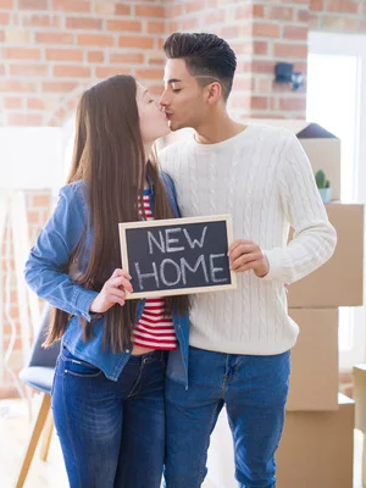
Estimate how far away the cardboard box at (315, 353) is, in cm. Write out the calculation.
Edges: (314, 308), (311, 411)
Actual span ≈ 37.7 cm
Span in the image = sqrt((314 - 311)^2 + (411 - 308)^2) = 103 px
Focal length ≈ 890 px
Depth = focal length * actual span / span in the image = 890 * 37.7 / 103 = 325.8 cm
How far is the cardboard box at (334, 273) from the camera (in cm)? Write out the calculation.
Edges: (326, 204), (325, 307)
Actual span ≈ 37.7 cm
Span in the image = sqrt((326 - 325)^2 + (307 - 204)^2) = 103 px
Depth = focal length * actual span / span in the image = 890 * 37.7 / 103 = 325.8 cm
